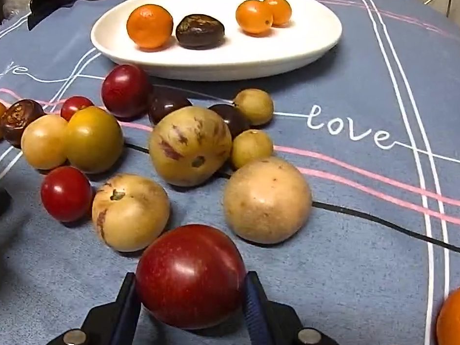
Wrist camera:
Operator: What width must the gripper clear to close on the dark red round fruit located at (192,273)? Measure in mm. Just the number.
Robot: 40
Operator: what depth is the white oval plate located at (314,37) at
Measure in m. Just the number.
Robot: 0.248
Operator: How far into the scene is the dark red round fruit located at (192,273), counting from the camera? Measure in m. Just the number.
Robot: 0.100
